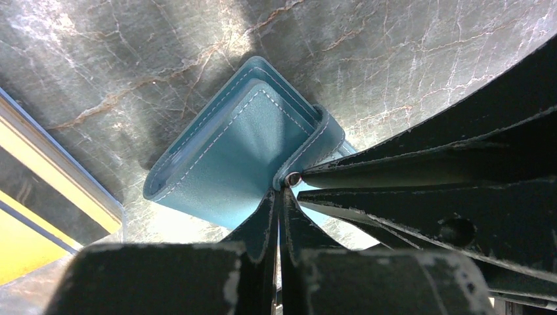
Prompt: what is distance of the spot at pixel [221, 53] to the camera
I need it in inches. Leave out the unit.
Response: 4.4

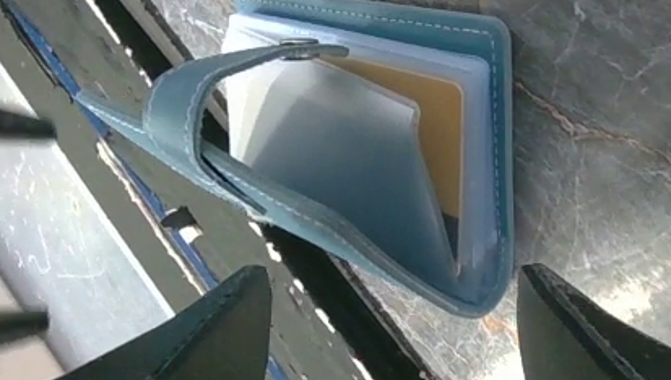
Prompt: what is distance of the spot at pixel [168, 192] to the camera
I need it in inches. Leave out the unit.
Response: 13.0

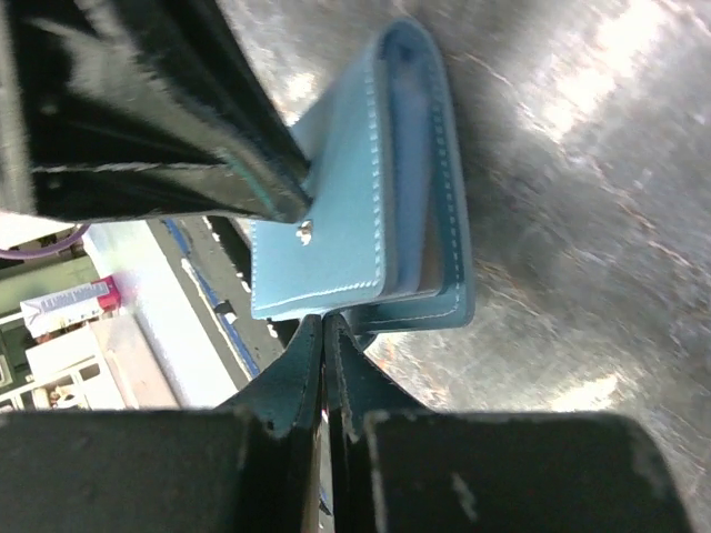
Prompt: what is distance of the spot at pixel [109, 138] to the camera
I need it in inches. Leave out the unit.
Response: 4.7

